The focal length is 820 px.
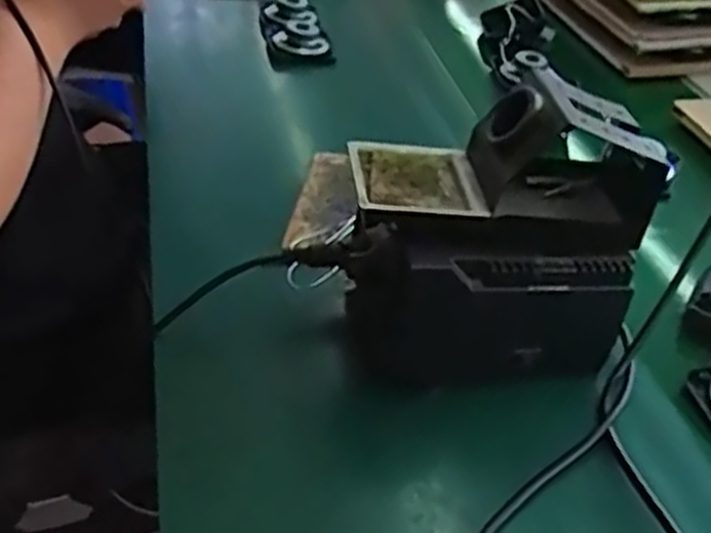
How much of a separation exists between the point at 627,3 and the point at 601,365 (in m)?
0.456

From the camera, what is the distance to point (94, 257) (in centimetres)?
75.7

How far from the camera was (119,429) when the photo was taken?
2.343ft

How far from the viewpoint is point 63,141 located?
26.15 inches

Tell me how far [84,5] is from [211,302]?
291mm

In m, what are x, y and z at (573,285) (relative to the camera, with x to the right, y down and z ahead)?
(0.120, 0.010, 0.444)

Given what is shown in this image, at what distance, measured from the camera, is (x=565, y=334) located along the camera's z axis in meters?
0.469

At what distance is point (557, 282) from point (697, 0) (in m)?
0.499

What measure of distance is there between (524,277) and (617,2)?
488 millimetres

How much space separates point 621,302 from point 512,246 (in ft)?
0.240

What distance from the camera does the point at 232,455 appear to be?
459mm

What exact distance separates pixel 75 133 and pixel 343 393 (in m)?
0.333

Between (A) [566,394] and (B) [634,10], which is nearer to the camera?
(A) [566,394]

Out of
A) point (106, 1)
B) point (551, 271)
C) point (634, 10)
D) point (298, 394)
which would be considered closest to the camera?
point (551, 271)

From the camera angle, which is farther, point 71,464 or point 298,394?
point 71,464

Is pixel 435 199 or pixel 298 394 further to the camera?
pixel 298 394

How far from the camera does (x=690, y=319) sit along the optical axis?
542mm

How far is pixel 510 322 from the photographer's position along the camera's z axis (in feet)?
1.482

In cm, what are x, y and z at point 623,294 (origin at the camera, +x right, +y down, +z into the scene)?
(15.2, 1.6, 45.8)

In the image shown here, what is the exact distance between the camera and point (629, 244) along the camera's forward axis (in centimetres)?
45.7

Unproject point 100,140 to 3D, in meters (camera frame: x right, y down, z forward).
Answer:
(-0.352, -0.173, 1.142)

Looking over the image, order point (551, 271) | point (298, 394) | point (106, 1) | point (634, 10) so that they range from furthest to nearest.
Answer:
point (634, 10) > point (106, 1) > point (298, 394) > point (551, 271)

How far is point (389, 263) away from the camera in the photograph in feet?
1.532
